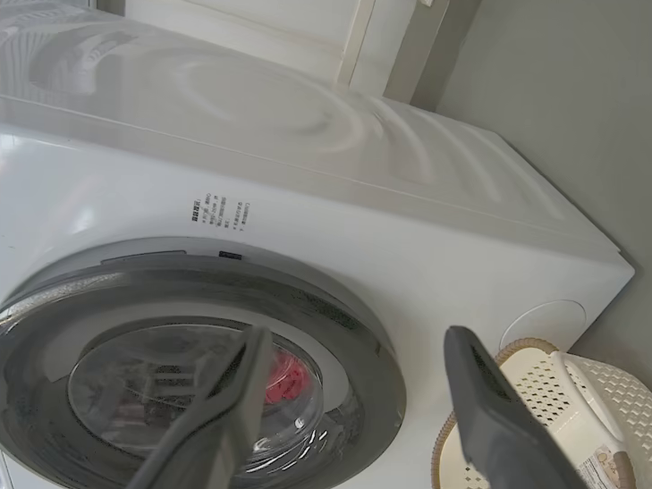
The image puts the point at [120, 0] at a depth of one hundred four centimetres.
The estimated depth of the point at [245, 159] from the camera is forty centimetres.
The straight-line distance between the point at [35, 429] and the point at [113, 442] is twelve centimetres.
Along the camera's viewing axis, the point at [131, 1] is one hundred four centimetres out.
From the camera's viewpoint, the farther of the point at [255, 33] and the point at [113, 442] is the point at [255, 33].
